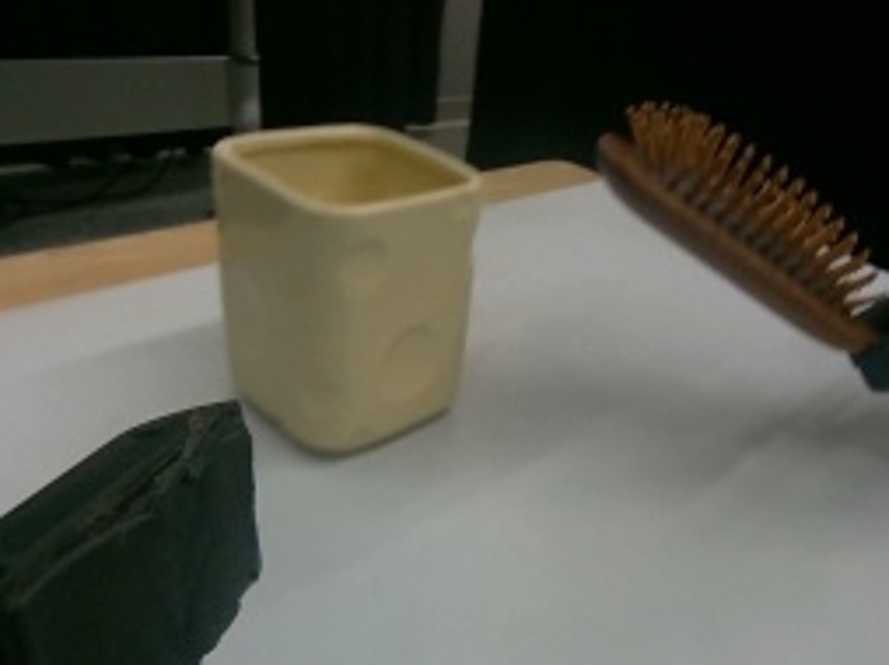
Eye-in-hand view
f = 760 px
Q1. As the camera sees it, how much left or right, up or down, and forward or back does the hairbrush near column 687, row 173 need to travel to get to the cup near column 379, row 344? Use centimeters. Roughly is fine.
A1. 12 left, 7 down, 1 back

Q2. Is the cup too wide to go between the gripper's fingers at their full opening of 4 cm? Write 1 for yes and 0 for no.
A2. 1

